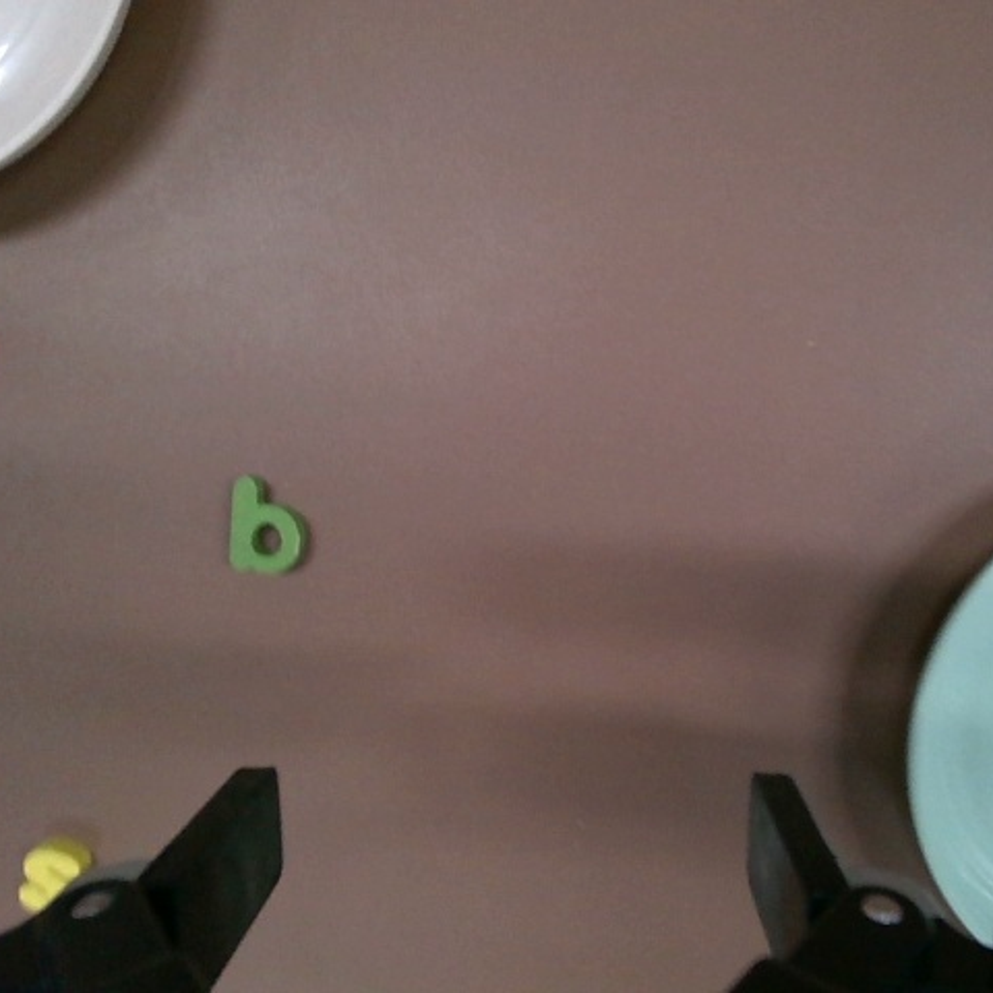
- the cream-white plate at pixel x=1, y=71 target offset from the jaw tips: left: 17 cm, up: 19 cm, forward: 11 cm
